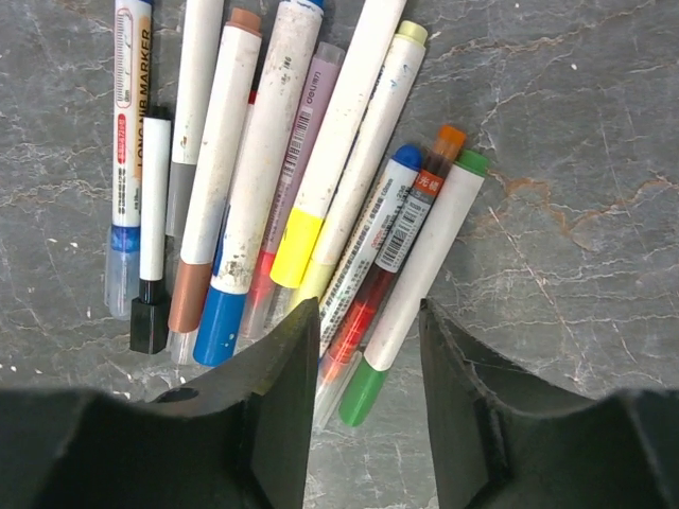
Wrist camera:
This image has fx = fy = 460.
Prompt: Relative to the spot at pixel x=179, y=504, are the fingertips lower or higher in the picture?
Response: higher

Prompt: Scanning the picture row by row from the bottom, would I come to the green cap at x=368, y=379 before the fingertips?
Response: yes

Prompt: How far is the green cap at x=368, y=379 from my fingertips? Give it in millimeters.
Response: 54mm

